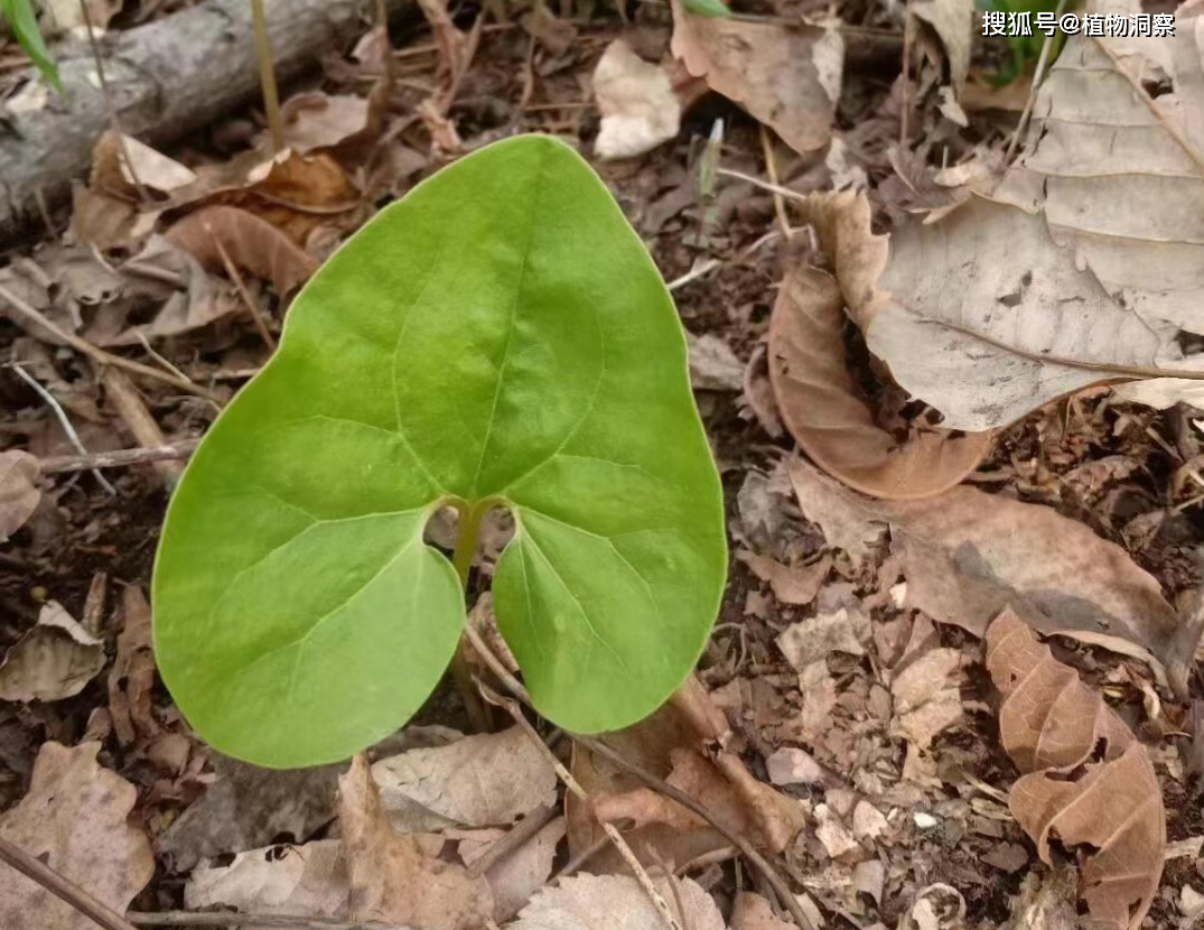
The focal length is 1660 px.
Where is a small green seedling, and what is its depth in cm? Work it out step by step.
Location: (467, 426)
Edges: (217, 749), (641, 247)
Size in the image = sqrt((641 - 217)**2 + (749 - 247)**2) = 657 px
True size ~ 9.6 cm
Distance = focal length * true size / size in the image = 1660 * 9.6 / 657 = 24.3 cm
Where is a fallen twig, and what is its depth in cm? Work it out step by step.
Location: (118, 458)
Edges: (42, 467), (195, 447)
Size in the image = sqrt((195 - 42)**2 + (467 - 447)**2) = 154 px
True size ~ 2.8 cm
Distance = focal length * true size / size in the image = 1660 * 2.8 / 154 = 30.2 cm
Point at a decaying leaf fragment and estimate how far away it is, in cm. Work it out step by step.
Location: (1004, 563)
Edges: (790, 476), (1198, 631)
Size in the image = sqrt((1198 - 790)**2 + (631 - 476)**2) = 436 px
True size ~ 7.8 cm
Distance = focal length * true size / size in the image = 1660 * 7.8 / 436 = 29.7 cm
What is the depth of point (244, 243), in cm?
34.6
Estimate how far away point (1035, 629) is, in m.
0.29
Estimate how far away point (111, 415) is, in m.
0.32
